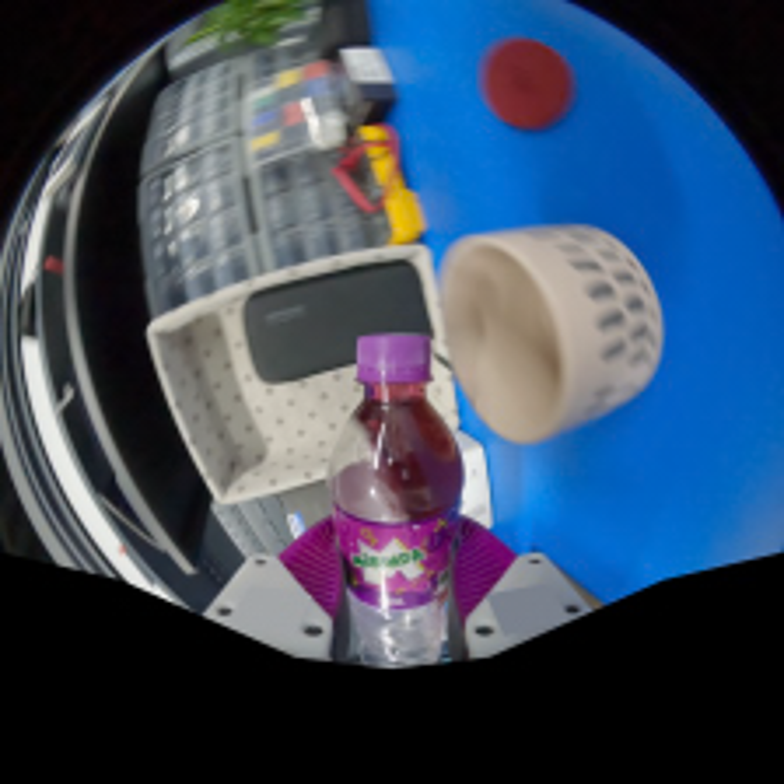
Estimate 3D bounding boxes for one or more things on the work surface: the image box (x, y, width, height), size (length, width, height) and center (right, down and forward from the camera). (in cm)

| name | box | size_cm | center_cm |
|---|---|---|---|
| beige perforated cup | [441, 228, 221, 216] | [9.3, 8.9, 9.1] | [8.5, -3.5, 13.2] |

